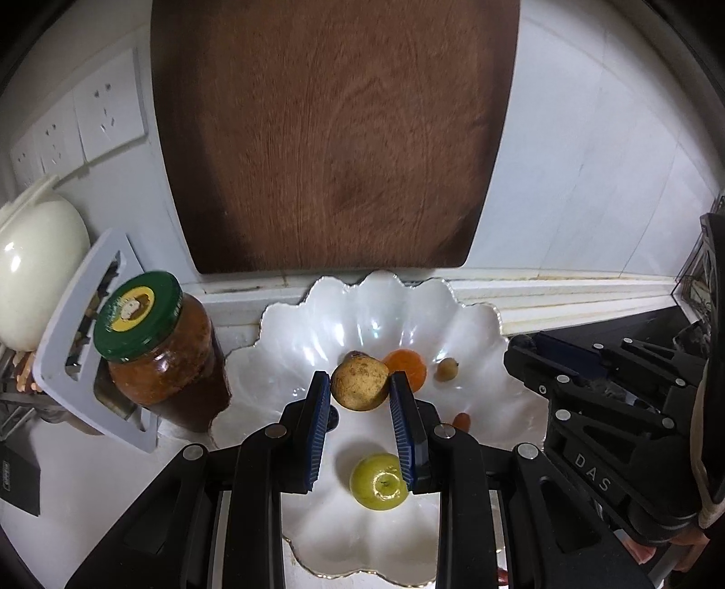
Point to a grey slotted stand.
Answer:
(82, 345)

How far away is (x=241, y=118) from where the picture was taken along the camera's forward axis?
0.147m

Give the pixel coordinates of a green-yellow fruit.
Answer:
(379,483)

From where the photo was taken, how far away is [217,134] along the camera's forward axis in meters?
0.151

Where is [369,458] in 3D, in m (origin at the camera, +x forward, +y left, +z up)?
(0.184, -0.008, -0.111)

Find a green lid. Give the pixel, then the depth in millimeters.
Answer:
[140,316], 144 millimeters

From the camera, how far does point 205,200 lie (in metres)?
0.188

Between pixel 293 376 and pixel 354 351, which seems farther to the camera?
pixel 354 351

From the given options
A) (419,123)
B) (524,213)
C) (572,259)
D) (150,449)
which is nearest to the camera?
(419,123)

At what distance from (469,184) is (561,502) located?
8.62 inches

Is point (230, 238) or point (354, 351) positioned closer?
point (230, 238)

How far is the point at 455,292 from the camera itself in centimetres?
32.3

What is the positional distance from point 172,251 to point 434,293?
11.37 inches

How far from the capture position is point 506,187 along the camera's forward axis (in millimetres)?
235

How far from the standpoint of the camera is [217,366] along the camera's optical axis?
0.201 metres

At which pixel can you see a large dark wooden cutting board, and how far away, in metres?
(335, 136), 0.167 metres

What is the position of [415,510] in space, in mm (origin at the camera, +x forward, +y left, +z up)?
(184, -47, -169)

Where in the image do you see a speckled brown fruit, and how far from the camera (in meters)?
(359, 383), 0.115 meters

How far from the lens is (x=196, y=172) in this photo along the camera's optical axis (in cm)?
16.9

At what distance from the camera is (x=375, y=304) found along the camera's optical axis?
0.295 m

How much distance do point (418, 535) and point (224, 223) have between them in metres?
0.299

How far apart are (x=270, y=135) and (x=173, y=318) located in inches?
5.54
